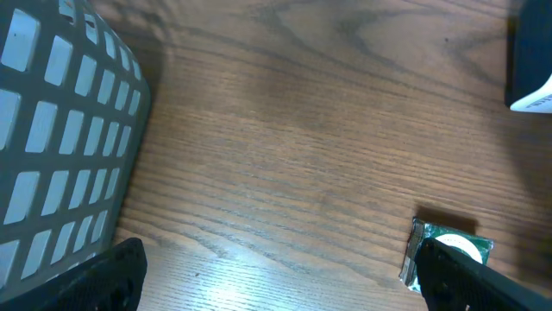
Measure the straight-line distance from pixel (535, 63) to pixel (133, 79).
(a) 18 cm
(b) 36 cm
b
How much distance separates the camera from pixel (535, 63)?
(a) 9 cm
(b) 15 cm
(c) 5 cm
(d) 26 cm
d
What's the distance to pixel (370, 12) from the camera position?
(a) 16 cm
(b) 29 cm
b
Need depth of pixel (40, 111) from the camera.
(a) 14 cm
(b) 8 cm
a
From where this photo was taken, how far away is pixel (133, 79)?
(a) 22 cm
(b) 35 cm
a
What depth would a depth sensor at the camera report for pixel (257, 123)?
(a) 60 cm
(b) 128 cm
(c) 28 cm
c
